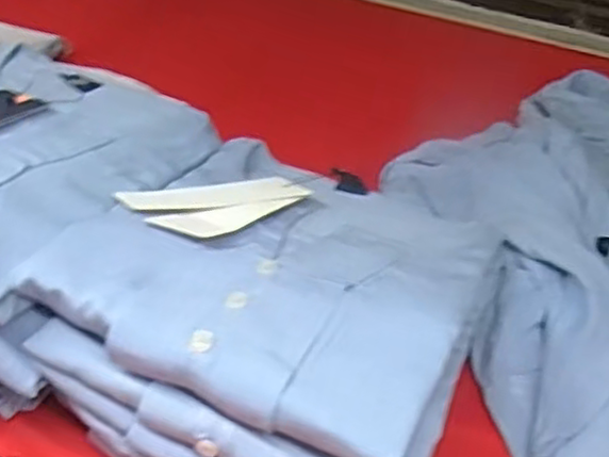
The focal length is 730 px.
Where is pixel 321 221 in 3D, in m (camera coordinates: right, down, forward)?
(0.010, -0.005, 0.451)

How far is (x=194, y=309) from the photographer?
34.8cm

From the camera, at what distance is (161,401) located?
350 mm

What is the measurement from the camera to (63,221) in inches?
15.45

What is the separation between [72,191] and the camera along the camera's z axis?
419mm

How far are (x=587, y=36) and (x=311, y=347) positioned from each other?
95.8 cm

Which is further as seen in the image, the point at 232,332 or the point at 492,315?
the point at 492,315

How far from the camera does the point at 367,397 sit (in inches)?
12.79

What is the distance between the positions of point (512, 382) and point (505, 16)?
835 mm

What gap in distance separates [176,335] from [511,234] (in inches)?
10.74

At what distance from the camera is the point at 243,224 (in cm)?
41.9

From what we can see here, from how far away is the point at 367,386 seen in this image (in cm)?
33.0

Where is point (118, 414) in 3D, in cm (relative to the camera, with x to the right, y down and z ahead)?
(-9.4, 9.5, 36.8)

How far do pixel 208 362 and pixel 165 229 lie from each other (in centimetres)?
10.0

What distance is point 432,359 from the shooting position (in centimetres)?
35.3

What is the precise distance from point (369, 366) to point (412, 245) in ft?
0.42

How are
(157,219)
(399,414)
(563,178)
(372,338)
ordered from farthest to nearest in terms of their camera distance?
1. (563,178)
2. (157,219)
3. (372,338)
4. (399,414)

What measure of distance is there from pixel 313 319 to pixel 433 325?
62 mm

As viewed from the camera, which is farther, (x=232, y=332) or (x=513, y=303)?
(x=513, y=303)

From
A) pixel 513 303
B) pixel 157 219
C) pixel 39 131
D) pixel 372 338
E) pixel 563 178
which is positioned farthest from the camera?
pixel 563 178

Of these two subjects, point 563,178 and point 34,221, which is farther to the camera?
point 563,178

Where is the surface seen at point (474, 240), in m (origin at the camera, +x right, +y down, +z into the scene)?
(0.109, 0.007, 0.484)

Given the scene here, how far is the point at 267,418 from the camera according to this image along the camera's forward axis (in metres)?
0.32
